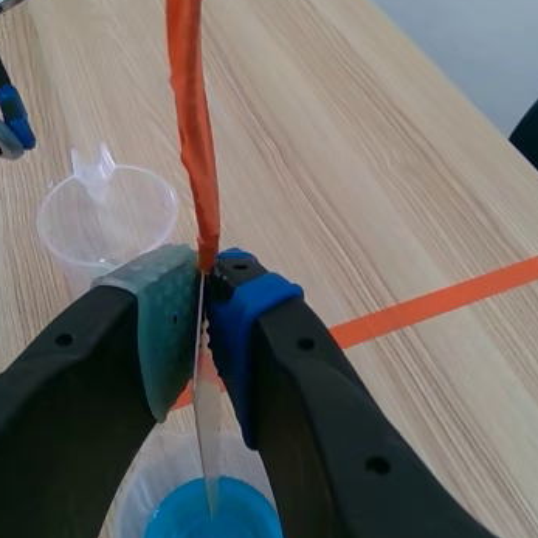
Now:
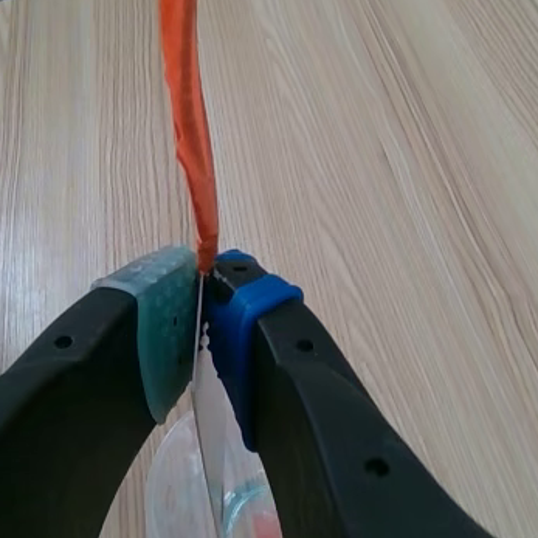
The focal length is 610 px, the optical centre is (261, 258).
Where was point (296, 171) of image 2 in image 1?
[128, 88]
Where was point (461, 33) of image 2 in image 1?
out of view
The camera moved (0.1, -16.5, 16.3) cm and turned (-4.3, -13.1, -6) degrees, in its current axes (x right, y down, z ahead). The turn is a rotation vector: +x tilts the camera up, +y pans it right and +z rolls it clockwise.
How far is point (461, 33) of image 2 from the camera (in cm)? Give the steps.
Same point in image 1: out of view, so can't triangulate
Estimated depth ≈ 53.3 cm
